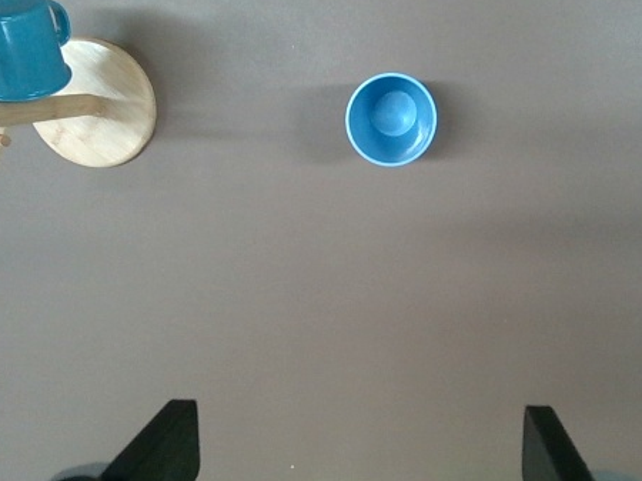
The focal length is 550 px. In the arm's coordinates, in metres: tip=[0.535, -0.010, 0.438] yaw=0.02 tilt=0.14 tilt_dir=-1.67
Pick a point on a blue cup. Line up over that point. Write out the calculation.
Blue cup: at (10, 29)
Where the gripper would land: (393, 193)
Offset right in the picture ≈ -0.276 m
Offset up in the picture ≈ 0.156 m
Picture right, in the arm's axes = (cos(yaw), sin(yaw)) = (cos(0.02), sin(0.02)) = (1.000, 0.020)
Picture up, in the arm's axes = (-sin(yaw), cos(yaw)) = (-0.020, 1.000)
Move = offset right × picture right + offset up × picture up = -0.276 × (1.000, 0.020) + 0.156 × (-0.020, 1.000) = (-0.279, 0.150) m
New position = tip + move = (0.535, -0.010) + (-0.279, 0.150) = (0.256, 0.140) m
Length of the move = √((-0.279)² + 0.150²) = 0.317 m
Lined up to begin with (within 0.02 m)? 0.317 ≥ 0.02, so no
